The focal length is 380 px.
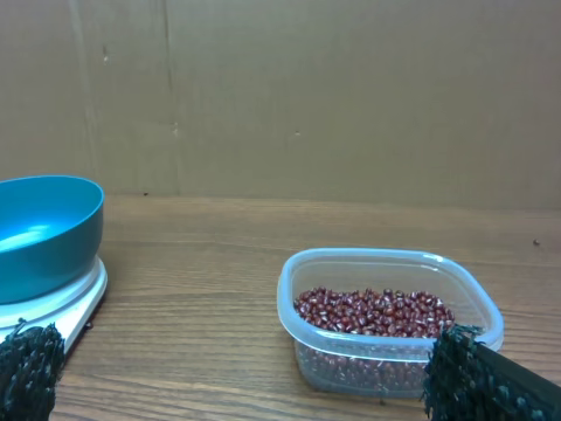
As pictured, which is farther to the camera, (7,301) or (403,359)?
(7,301)

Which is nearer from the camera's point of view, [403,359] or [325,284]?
[403,359]

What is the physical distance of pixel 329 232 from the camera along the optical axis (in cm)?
53.5

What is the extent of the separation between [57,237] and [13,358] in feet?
0.859

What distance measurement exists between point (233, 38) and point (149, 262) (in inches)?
12.98

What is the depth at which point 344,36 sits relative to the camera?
52.6cm

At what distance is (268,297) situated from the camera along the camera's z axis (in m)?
0.401

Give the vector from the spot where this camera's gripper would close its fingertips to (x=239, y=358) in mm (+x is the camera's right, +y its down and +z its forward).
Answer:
(-28, 93, 231)

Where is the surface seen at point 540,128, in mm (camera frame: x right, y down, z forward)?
(372, -118, 572)

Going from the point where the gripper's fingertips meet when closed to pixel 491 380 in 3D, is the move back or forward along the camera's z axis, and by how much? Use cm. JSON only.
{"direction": "back", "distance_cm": 1.8}

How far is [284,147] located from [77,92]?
0.334 metres

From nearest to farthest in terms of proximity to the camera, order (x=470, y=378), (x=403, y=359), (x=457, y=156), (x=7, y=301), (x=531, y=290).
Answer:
(x=470, y=378) < (x=403, y=359) < (x=7, y=301) < (x=531, y=290) < (x=457, y=156)

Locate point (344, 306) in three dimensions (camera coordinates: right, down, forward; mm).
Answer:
(53, 82, 327)

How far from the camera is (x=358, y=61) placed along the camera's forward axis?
1.768 feet

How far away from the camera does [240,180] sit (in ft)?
2.034

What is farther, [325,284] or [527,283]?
[527,283]

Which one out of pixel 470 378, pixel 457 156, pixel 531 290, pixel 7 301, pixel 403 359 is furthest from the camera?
pixel 457 156

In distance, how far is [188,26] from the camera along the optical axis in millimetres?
523

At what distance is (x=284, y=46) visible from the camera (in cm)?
53.2

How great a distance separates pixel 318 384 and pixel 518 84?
19.59 inches

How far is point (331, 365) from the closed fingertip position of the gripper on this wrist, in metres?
0.196

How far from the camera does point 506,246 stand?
20.43 inches

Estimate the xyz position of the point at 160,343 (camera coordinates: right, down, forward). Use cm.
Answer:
(-10.8, 12.0, 33.5)

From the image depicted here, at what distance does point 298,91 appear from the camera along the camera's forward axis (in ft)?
1.833

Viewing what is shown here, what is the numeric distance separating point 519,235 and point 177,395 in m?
0.491

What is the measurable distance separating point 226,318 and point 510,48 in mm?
507

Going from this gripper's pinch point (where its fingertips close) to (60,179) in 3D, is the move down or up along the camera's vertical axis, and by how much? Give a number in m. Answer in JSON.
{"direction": "up", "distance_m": 0.069}
